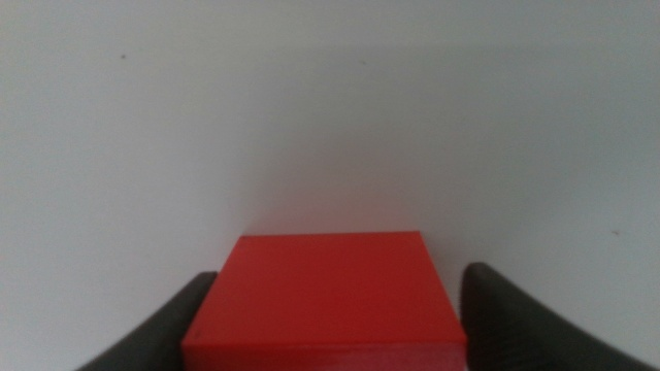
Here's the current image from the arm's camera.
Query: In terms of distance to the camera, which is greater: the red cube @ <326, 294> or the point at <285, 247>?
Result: the point at <285, 247>
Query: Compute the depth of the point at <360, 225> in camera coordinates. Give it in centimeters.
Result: roughly 13.3 centimeters
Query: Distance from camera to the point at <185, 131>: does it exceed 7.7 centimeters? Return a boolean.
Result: true
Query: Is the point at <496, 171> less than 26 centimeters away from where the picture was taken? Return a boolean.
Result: true
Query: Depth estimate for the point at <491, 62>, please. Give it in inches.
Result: roughly 4.8 inches
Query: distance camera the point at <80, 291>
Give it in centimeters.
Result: roughly 13.7 centimeters
